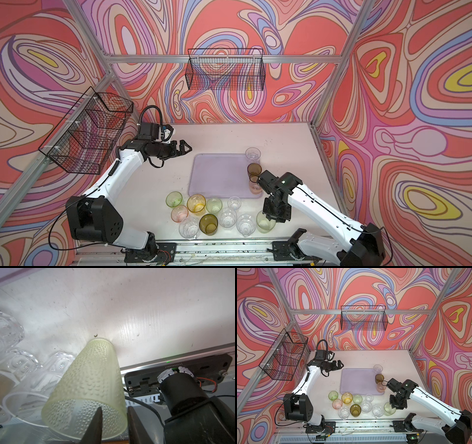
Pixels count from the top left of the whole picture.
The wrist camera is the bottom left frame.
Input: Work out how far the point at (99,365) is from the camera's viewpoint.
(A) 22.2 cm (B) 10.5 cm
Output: (B) 10.5 cm
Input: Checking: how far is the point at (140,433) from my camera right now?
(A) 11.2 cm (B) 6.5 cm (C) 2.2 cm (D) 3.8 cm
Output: (B) 6.5 cm
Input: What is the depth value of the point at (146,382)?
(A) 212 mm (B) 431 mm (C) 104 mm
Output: (A) 212 mm
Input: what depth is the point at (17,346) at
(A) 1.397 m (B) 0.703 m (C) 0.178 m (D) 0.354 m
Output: (C) 0.178 m
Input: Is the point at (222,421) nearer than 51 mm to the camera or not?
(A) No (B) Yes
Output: (A) No
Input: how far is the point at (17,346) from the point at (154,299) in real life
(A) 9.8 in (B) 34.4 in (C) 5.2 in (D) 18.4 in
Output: (A) 9.8 in
